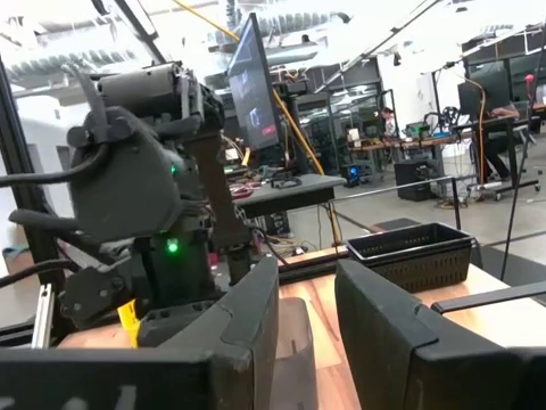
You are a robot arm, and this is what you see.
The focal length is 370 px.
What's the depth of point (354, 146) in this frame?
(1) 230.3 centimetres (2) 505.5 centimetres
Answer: (2) 505.5 centimetres
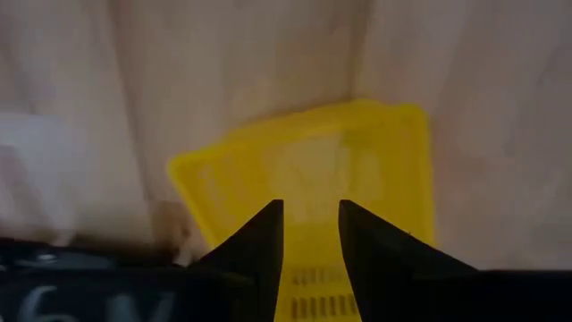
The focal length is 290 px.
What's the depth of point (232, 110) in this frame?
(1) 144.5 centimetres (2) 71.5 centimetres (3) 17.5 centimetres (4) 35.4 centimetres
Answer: (3) 17.5 centimetres
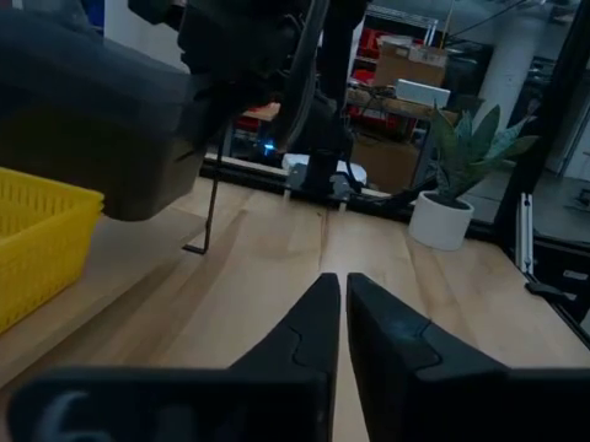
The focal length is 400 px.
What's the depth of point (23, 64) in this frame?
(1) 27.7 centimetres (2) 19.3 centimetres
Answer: (1) 27.7 centimetres
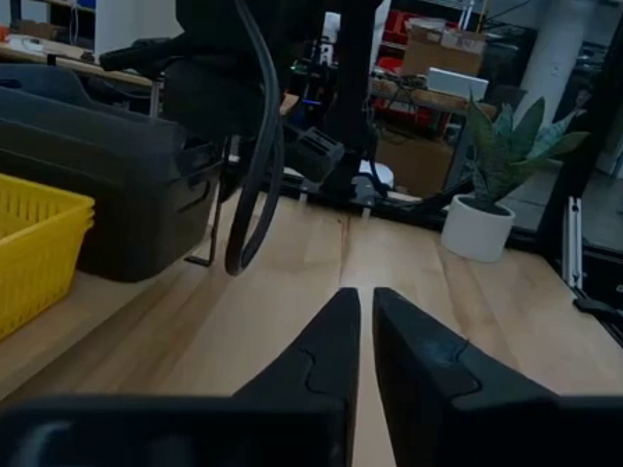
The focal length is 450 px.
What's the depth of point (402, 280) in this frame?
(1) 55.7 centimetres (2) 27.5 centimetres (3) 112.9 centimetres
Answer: (1) 55.7 centimetres
